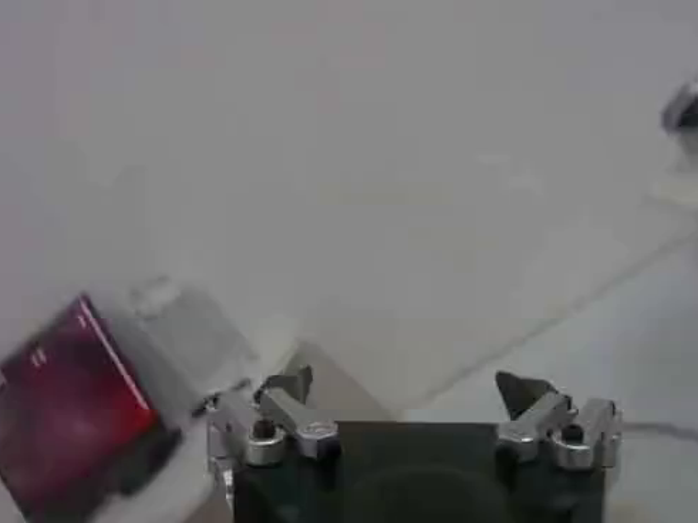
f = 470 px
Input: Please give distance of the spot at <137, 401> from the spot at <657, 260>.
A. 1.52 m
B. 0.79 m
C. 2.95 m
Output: B. 0.79 m
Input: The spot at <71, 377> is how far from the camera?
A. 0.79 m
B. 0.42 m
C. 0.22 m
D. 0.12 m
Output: A. 0.79 m
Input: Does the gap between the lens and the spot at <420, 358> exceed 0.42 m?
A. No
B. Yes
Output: B. Yes
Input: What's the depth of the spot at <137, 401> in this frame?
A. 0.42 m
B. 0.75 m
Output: B. 0.75 m
